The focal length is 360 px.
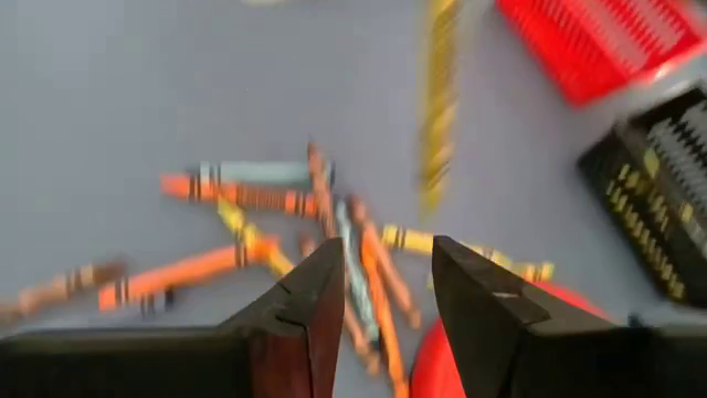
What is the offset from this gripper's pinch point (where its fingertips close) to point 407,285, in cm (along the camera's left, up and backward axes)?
(-2.2, -3.6, -11.4)

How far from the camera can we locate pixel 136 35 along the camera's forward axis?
0.766ft

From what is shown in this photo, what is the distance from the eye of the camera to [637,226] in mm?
257

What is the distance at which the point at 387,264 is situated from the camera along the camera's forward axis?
0.218 m

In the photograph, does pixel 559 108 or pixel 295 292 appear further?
pixel 559 108

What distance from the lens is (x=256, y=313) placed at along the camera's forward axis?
6.4 cm

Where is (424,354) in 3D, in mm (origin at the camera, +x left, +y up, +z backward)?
(-40, -89, -203)

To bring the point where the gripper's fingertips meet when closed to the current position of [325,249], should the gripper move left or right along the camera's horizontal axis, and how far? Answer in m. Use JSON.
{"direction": "left", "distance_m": 0.018}

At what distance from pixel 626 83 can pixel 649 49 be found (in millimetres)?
106

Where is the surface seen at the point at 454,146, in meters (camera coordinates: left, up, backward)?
(-0.074, 0.037, -0.265)

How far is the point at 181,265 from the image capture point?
18.8 centimetres

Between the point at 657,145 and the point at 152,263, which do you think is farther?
the point at 657,145

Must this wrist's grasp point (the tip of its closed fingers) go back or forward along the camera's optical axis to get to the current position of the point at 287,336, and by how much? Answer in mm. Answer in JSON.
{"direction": "back", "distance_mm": 54}

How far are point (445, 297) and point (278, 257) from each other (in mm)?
129

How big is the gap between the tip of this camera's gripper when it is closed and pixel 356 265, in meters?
0.107

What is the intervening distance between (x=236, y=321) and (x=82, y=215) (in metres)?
0.182

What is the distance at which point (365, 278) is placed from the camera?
215 millimetres

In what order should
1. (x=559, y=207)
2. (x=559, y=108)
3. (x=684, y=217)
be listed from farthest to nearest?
(x=559, y=108), (x=559, y=207), (x=684, y=217)

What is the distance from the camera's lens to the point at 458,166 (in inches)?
10.26

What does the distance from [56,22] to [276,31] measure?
13.5 centimetres

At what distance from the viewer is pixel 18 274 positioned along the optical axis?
0.580 feet

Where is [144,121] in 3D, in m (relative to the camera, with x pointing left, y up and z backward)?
(0.127, 0.046, -0.216)

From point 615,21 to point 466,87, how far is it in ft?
0.581

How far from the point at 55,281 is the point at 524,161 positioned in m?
0.303

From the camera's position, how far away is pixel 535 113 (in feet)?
0.970

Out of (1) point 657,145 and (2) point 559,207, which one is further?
(1) point 657,145

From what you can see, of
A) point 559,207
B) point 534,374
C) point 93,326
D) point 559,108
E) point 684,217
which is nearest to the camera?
point 534,374
